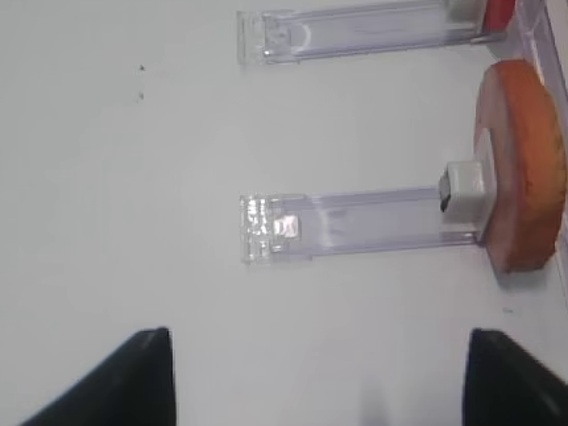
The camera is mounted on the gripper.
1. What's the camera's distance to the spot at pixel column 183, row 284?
0.348 meters
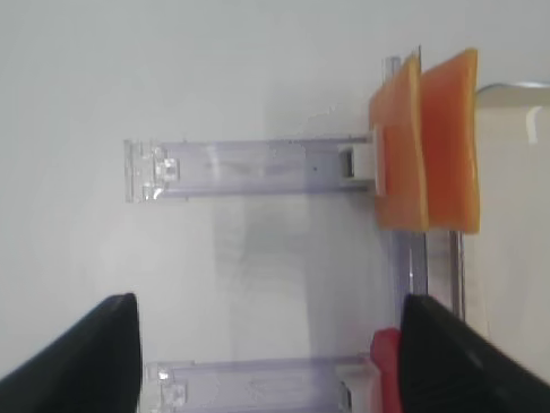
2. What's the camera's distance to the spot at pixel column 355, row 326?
0.358 meters
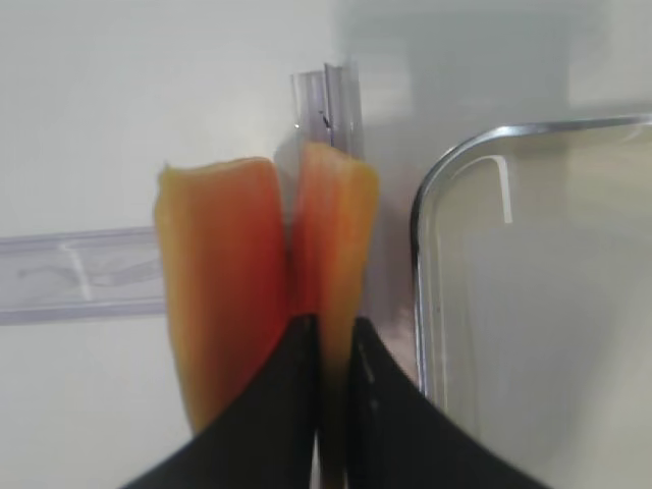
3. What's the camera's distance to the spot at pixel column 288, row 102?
0.173 meters
